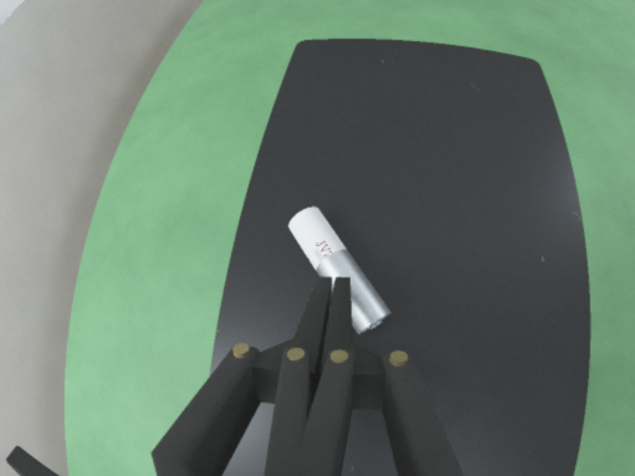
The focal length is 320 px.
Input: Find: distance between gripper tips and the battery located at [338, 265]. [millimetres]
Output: roughly 19 mm
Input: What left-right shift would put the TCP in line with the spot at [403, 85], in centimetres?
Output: It comes to 4.0 cm right.
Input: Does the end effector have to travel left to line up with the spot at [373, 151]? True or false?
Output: false
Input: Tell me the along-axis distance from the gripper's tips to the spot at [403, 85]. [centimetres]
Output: 11.6 cm ahead.
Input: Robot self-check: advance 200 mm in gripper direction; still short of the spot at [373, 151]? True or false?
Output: false
